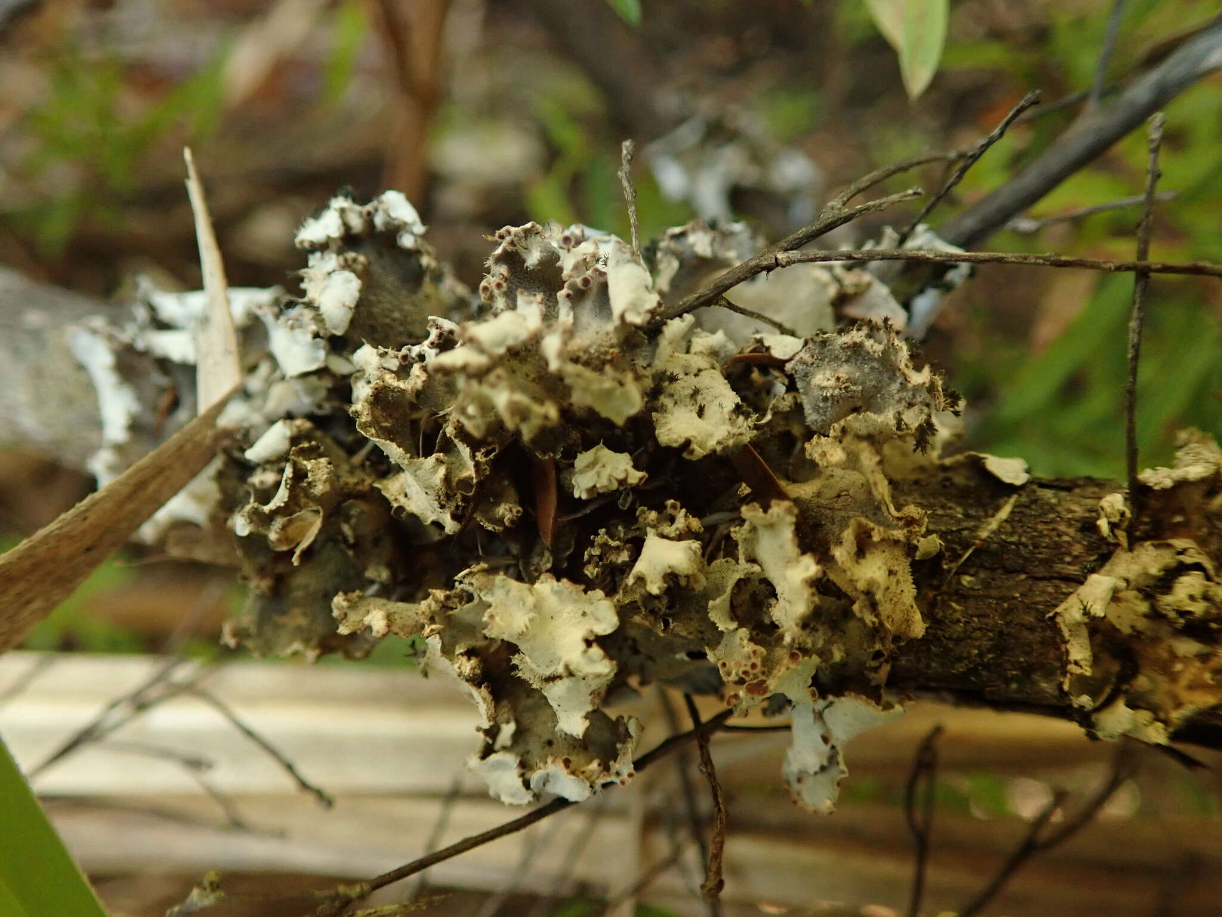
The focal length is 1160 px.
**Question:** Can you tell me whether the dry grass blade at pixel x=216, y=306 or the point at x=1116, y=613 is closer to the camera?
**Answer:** point at x=1116, y=613

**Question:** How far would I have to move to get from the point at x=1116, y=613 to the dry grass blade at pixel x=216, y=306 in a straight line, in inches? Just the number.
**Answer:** 3.8

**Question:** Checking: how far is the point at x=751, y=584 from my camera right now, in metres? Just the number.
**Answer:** 0.102

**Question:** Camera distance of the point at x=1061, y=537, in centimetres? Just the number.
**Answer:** 10.8

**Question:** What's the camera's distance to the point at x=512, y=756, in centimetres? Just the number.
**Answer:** 10.9

